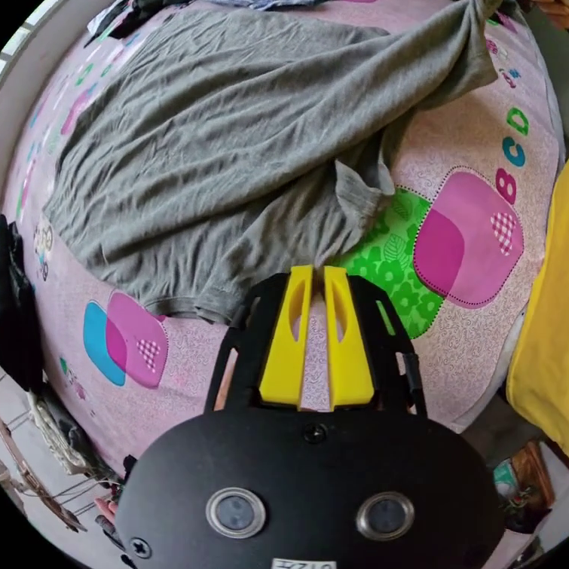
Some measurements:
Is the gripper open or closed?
The gripper is nearly closed, with only a narrow gap between its fingers.

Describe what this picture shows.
A black gripper with yellow fingers reaches toward a rumpled gray cloth lying on a pink surface printed with colorful shapes and letters, with other fabrics around the edges.

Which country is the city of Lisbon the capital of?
Lisbon is the capital of Portugal.

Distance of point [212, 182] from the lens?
23.9 centimetres.

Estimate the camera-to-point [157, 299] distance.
29.0 centimetres.

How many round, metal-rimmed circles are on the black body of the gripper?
There are two round, metal-rimmed circles on it.

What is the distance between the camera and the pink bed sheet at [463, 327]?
20.5 centimetres.

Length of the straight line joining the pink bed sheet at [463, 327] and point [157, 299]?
42.7 centimetres.

